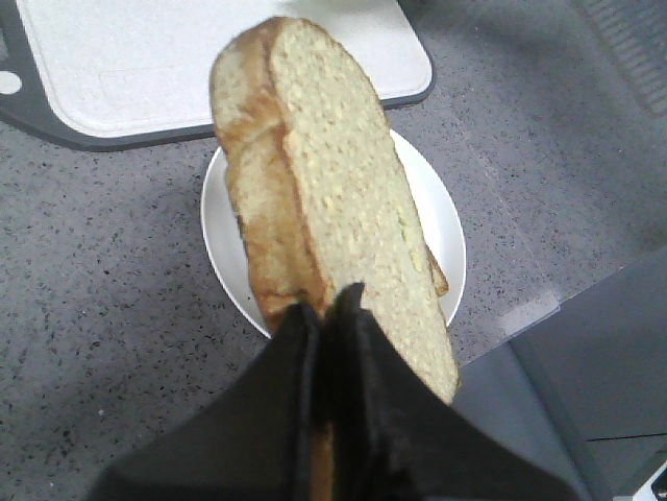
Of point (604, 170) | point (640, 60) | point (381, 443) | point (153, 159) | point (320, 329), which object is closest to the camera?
point (381, 443)

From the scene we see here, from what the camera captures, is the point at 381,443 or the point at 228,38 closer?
the point at 381,443

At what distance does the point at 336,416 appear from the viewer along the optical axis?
0.11 meters

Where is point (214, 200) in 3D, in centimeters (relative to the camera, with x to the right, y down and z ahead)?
(-7.1, -1.6, 30.2)

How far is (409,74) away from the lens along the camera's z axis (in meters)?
0.43

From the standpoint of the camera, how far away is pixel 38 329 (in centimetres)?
24.9

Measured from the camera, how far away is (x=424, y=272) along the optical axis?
0.591 ft

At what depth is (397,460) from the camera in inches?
2.45

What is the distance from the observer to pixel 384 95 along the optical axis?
410mm

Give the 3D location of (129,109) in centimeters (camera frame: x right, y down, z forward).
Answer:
(-12.4, -7.2, 31.2)

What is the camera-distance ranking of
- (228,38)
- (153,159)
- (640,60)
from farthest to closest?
1. (640,60)
2. (228,38)
3. (153,159)

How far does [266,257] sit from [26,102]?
238mm

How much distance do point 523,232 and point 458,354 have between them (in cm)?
13.2

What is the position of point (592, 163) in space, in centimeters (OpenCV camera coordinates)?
(25.1, -6.2, 50.1)

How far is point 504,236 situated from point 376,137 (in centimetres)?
27.1

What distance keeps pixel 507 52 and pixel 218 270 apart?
1.292ft

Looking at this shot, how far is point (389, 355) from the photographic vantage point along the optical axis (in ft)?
0.32

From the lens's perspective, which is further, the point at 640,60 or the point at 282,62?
the point at 640,60

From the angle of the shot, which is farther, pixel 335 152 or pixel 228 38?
pixel 228 38

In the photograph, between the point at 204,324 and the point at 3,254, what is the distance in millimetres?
105

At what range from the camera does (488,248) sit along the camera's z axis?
15.60 inches

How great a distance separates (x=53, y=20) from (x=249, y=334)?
0.742 feet

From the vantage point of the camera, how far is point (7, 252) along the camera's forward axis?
0.26 meters
